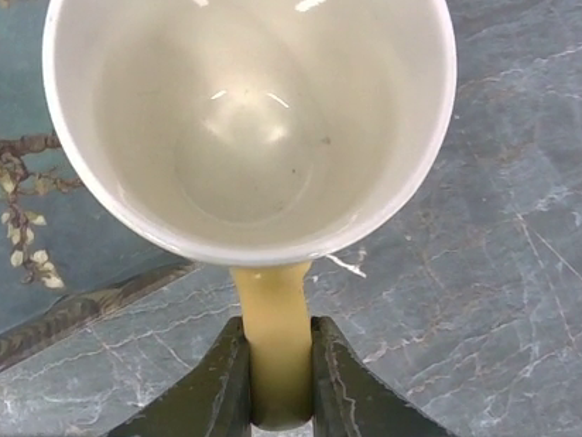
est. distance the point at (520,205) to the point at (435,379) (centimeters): 8.4
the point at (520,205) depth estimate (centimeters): 26.8
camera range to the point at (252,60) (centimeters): 16.9
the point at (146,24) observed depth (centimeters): 14.4
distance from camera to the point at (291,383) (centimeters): 12.3
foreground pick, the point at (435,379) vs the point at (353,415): point at (353,415)
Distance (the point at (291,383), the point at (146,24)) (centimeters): 8.8
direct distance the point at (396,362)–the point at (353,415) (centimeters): 17.6
